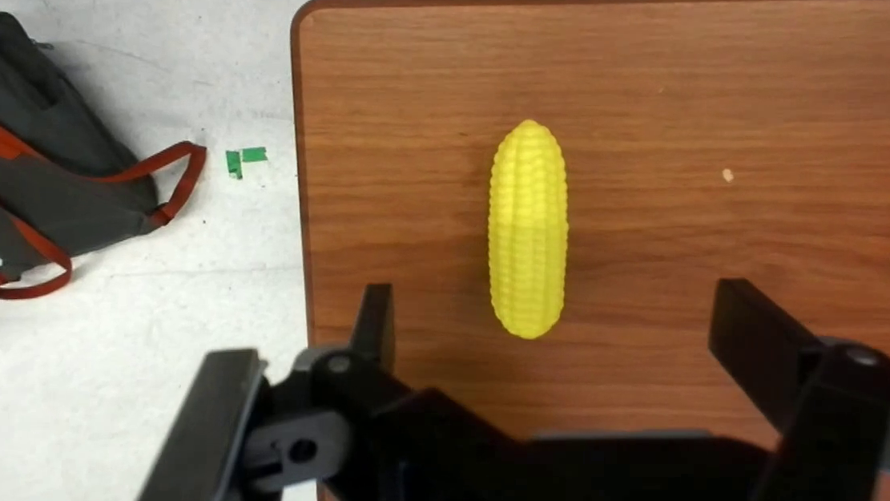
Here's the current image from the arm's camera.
- What size is the yellow corn cob along its longest edge?
- It comes to about 8.9 cm.
- Ignore everything else; how wide is the yellow corn cob?
- 3.2 cm or so.
- depth from camera for the worktop
- It's about 25.9 cm away.
- So how far away from us is the yellow corn cob in this picture?
- Roughly 22.7 cm.
